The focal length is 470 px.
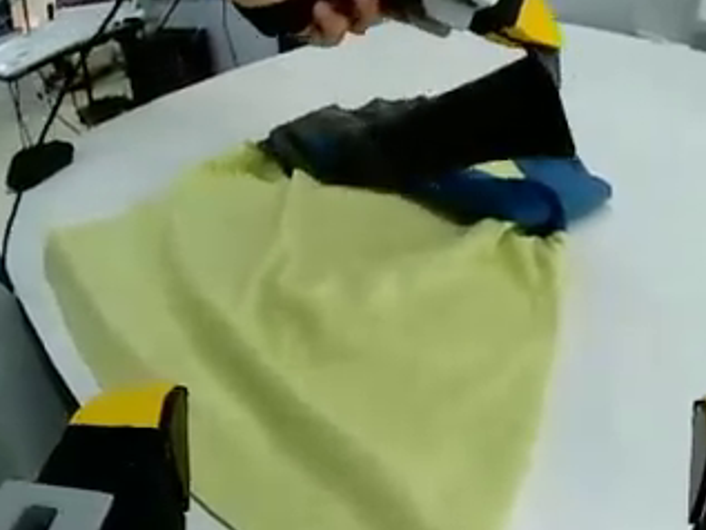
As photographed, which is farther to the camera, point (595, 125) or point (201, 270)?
point (595, 125)

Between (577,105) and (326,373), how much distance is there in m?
0.470

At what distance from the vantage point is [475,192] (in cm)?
32.6

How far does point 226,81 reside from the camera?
68.1 centimetres

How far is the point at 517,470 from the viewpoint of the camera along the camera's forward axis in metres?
0.186

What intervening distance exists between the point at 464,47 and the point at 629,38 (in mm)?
447

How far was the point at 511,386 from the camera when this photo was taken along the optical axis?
0.223 meters

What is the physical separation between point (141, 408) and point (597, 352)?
227 mm

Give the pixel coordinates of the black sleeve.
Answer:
(413,134)

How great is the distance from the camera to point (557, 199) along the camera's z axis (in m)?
0.303

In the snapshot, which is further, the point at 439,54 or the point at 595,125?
the point at 439,54

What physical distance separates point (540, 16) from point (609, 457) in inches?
9.69

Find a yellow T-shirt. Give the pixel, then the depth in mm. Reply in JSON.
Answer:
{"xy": [335, 350], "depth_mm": 251}

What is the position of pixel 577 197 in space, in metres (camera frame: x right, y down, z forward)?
(0.165, -0.047, 0.316)

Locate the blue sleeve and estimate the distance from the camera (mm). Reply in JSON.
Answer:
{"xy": [524, 197], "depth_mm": 308}

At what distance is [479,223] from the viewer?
31.1 centimetres

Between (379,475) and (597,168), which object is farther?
(597,168)

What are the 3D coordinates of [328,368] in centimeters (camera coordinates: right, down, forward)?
(-1.4, 5.4, 24.2)

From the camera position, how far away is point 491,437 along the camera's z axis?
20.2 centimetres

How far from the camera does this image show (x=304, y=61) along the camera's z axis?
74.1cm
